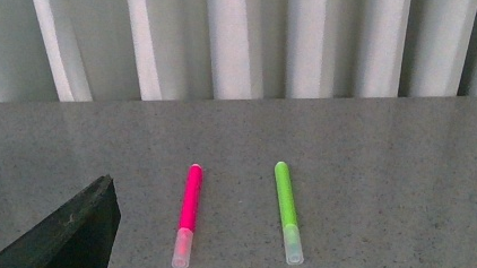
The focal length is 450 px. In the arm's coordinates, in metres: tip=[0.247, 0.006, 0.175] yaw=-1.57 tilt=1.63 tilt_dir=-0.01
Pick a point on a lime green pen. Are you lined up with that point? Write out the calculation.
Lime green pen: pixel (293, 243)
Going straight down, the gripper lands: below the image
Gap right in the image ≈ 0.019 m
Gap up in the image ≈ 0.233 m
Image right, in the arm's axes = (cos(yaw), sin(yaw)) = (cos(-1.57), sin(-1.57)) = (0.001, -1.000)
Image up, in the arm's axes = (-sin(yaw), cos(yaw)) = (1.000, 0.001)
Move = gap right × image right + gap up × image up = 0.019 × (0.001, -1.000) + 0.233 × (1.000, 0.001) = (0.233, -0.019) m
Target = tip + move = (0.247, 0.006) + (0.233, -0.019) = (0.480, -0.013) m
Distance to move = √(0.233² + (-0.019)²) = 0.234 m
Lined up (within 0.02 m)? 0.234 ≥ 0.02, so no
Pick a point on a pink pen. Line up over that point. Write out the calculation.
Pink pen: pixel (187, 223)
Going straight down, the gripper lands: below the image
Gap right in the image ≈ -0.083 m
Gap up in the image ≈ 0.256 m
Image right, in the arm's axes = (cos(yaw), sin(yaw)) = (cos(-1.57), sin(-1.57)) = (0.001, -1.000)
Image up, in the arm's axes = (-sin(yaw), cos(yaw)) = (1.000, 0.001)
Move = gap right × image right + gap up × image up = -0.083 × (0.001, -1.000) + 0.256 × (1.000, 0.001) = (0.256, 0.083) m
Target = tip + move = (0.247, 0.006) + (0.256, 0.083) = (0.503, 0.089) m
Distance to move = √(0.256² + 0.083²) = 0.269 m
Lined up before moving (within 0.02 m)? 0.269 ≥ 0.02, so no
